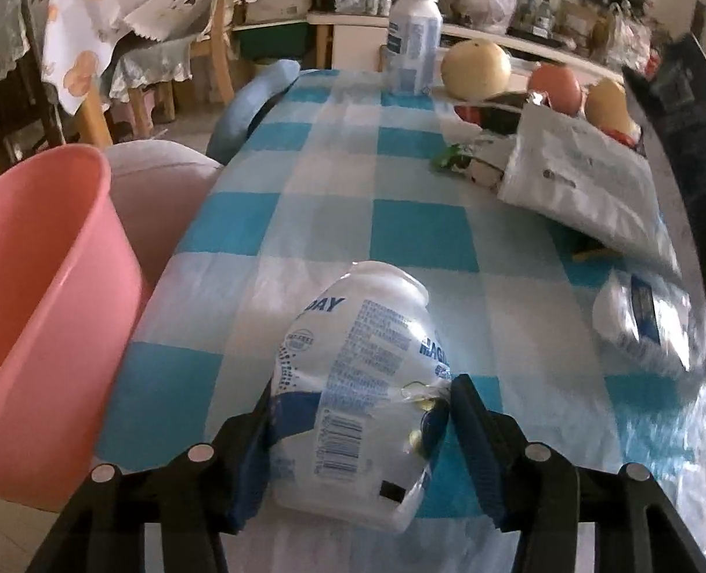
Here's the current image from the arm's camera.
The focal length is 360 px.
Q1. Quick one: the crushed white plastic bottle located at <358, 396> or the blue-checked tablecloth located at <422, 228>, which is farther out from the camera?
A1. the blue-checked tablecloth

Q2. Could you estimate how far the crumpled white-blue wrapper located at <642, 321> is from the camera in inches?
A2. 5.0 inches

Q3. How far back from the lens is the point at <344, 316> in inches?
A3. 4.3 inches

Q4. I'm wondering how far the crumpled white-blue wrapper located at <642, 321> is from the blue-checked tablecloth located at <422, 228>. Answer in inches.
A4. 5.0 inches

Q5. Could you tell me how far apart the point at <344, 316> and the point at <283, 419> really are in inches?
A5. 1.4 inches

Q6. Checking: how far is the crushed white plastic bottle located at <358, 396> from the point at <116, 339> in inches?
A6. 4.5 inches

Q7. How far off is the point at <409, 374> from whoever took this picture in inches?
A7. 4.0 inches

